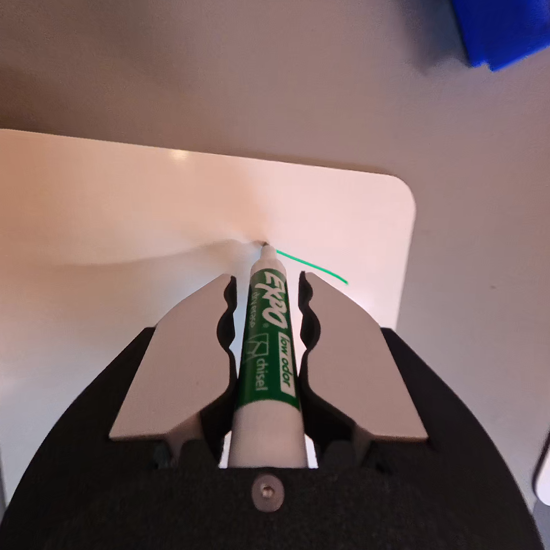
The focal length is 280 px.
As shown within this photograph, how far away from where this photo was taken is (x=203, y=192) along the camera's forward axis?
5.87 inches

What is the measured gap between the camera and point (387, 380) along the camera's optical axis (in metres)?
0.074

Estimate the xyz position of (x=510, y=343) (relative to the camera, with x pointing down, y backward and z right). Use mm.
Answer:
(53, -210, 175)

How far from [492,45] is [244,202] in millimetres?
138

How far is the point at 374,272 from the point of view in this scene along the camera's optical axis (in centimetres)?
17.7

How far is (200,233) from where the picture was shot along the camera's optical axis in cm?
15.1

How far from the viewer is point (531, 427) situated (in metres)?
0.228

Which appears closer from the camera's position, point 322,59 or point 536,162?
point 322,59

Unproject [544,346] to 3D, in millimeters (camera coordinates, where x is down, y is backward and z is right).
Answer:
(57, -218, 208)

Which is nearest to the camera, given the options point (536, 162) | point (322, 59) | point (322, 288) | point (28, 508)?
point (28, 508)

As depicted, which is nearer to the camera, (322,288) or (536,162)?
(322,288)

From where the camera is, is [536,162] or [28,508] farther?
[536,162]

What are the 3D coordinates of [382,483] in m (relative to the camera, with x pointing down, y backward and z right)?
(0.038, -0.048, 0.019)

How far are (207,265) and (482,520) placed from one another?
139 mm

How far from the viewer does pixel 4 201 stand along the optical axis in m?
0.130

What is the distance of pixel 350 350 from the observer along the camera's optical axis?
0.084 metres

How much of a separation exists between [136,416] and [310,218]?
131 millimetres

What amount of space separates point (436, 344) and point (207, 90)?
0.684 ft

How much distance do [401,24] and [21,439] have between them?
30.4cm

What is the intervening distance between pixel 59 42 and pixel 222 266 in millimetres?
120

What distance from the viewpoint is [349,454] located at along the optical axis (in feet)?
0.184

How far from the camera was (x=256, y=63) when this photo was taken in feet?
0.488

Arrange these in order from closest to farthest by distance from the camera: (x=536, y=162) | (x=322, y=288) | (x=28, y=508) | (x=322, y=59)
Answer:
1. (x=28, y=508)
2. (x=322, y=288)
3. (x=322, y=59)
4. (x=536, y=162)
